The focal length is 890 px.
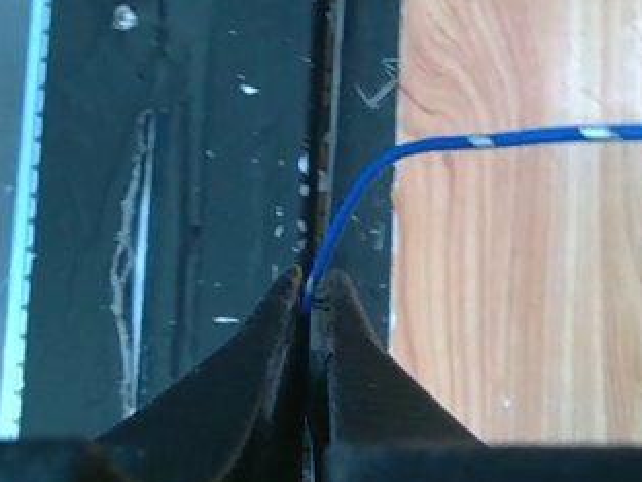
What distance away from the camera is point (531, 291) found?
0.260 m

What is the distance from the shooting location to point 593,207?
252mm

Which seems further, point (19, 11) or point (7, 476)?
point (19, 11)

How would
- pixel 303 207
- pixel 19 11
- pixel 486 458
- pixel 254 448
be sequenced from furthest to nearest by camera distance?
pixel 19 11 > pixel 303 207 > pixel 254 448 > pixel 486 458

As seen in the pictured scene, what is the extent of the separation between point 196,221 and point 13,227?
0.087 metres

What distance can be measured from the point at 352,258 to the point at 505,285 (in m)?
0.052

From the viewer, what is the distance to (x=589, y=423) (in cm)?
25.1

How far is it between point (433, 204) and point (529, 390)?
2.45 inches

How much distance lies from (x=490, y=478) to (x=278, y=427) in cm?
5.4

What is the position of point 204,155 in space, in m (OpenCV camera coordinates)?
(-0.041, -0.030, 0.313)

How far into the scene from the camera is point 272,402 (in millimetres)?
91

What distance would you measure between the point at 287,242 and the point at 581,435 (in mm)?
111

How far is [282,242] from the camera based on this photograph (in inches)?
11.79

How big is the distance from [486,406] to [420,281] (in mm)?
42

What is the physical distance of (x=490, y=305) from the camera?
0.871 ft

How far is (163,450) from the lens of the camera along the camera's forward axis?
77 mm

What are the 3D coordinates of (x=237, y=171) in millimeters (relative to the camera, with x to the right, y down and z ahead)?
(-28, -24, 307)

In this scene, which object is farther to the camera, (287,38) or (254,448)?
(287,38)

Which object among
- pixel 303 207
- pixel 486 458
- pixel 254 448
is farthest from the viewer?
pixel 303 207

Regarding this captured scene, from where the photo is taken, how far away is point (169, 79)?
1.048 feet

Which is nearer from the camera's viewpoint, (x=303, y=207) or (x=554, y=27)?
(x=554, y=27)

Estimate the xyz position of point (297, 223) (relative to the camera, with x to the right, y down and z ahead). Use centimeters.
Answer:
(-0.8, -0.6, 29.8)

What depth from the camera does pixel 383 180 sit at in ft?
0.936
